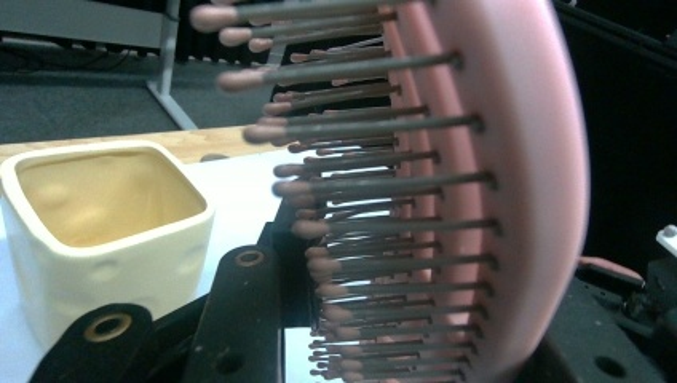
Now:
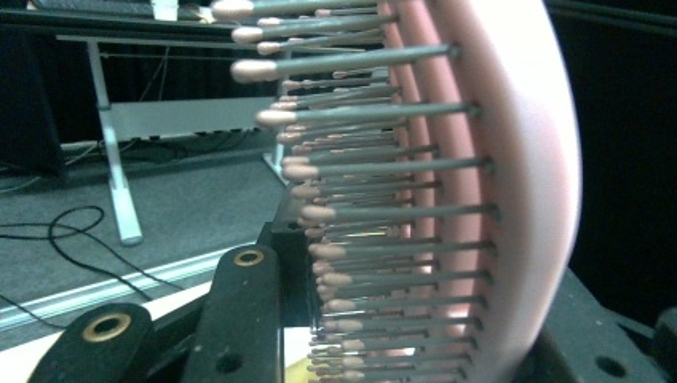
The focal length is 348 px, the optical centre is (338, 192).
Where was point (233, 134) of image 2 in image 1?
[110, 55]
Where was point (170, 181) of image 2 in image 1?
[15, 93]
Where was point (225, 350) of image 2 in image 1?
on the gripper
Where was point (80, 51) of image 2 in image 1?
out of view
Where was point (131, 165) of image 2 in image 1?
out of view
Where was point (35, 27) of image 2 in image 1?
out of view
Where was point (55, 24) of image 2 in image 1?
out of view
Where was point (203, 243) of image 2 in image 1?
hidden
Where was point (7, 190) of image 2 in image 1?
out of view
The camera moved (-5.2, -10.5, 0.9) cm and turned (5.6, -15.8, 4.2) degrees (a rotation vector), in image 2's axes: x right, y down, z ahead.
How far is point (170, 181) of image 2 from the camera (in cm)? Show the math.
Same point in image 1: (15, 93)
Lens distortion: small
With the camera's turn undone = (15, 93) rotated by (-5.6, 15.8, -4.2) degrees = (160, 159)
Parallax in y = 159 - 181 = -22 px
Pixels from centre = 159 - 192 = -33 px
Depth = (focal length × move down - pixels from centre × move ahead) / parallax = (348 × (-10.5) - (-33) × 0.9) / (-22) = (-3654 - (-29.7)) / (-22) = -3624.3 / (-22) = 164.7 cm
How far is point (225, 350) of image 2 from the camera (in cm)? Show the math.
Same point in image 1: it moves with the camera, so can't triangulate
Depth by eye ≈ 5.2 cm
